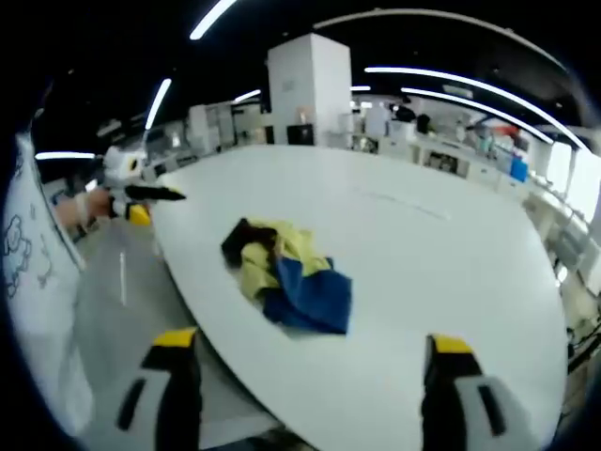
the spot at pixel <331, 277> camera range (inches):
11.1
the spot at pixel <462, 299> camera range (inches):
9.8
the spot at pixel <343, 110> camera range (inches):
107.6
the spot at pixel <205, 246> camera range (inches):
16.1
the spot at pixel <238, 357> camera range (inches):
8.2
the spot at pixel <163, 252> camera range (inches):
15.8
